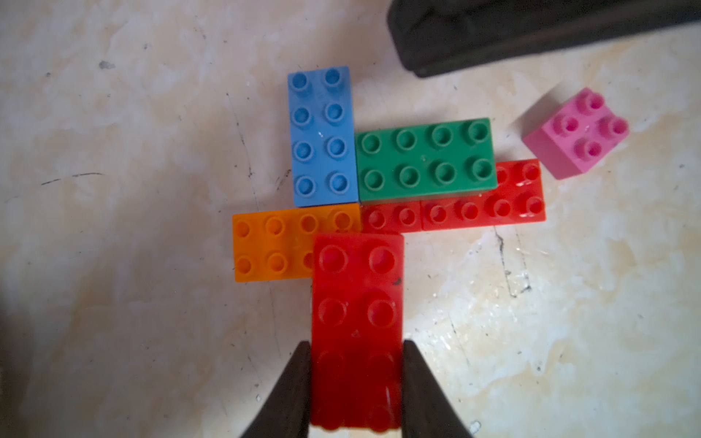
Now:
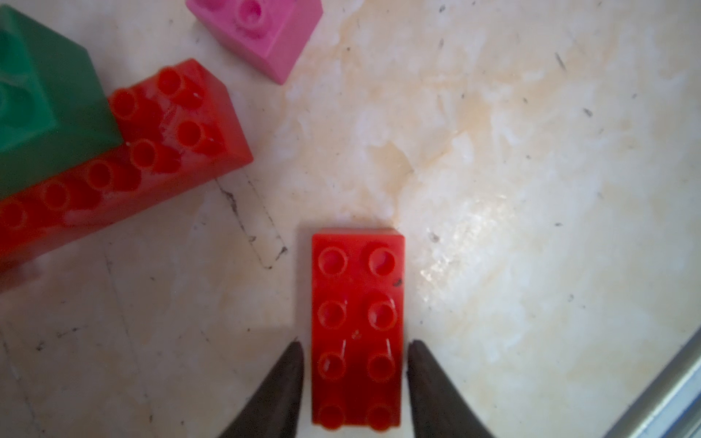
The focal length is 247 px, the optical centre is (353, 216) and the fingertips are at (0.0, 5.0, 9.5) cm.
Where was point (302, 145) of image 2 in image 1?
[560, 223]
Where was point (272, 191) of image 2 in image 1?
[531, 246]
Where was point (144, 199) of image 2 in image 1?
[452, 224]
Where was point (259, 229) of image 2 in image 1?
[514, 267]
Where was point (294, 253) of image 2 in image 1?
[535, 292]
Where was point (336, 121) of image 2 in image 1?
[589, 214]
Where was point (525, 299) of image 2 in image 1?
out of view
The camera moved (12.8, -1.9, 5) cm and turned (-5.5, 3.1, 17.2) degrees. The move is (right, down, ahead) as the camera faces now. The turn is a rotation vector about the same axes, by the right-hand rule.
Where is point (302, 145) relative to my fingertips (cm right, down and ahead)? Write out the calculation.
Same point in image 1: (560, 223)
Lens distortion: small
Corrected for the turn = (560, 223) rotated by (5.5, -3.1, -17.2) degrees = (531, 142)
Parallax in x = 531 - 302 = 229 px
Pixels from centre = 531 - 353 = 178 px
Depth = (focal length * move right - pixels from centre * move ahead) / parallax = (247 * 12.8 - 178 * 5) / 229 = (3161.6 - 890) / 229 = 2271.6 / 229 = 9.9 cm
Right of the camera ~ -2.1 cm
Down from the camera ~ -2.7 cm
From the fingertips = (right, down, depth) - fingertips = (-2.1, -2.7, 9.9) - (0.0, 5.0, 9.5) = (-2.1, -7.7, 0.4) cm
Between the fingers? no
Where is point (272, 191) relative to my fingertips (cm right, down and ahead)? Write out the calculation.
Same point in image 1: (531, 246)
Lens distortion: small
Corrected for the turn = (531, 246) rotated by (5.5, -3.1, -17.2) degrees = (510, 172)
Parallax in x = 510 - 272 = 238 px
Pixels from centre = 510 - 353 = 157 px
Depth = (focal length * move right - pixels from centre * move ahead) / parallax = (247 * 12.8 - 157 * 5) / 238 = (3161.6 - 785) / 238 = 2376.6 / 238 = 10.0 cm
Right of the camera = (x - centre x) * depth / focal length = (272 - 353) * 10.0 / 247 = -3.3 cm
Down from the camera = (y - centre y) * depth / focal length = (191 - 216) * 10.0 / 247 = -1.0 cm
From the fingertips = (right, down, depth) - fingertips = (-3.3, -1.0, 10.0) - (0.0, 5.0, 9.5) = (-3.3, -6.0, 0.5) cm
Between the fingers? no
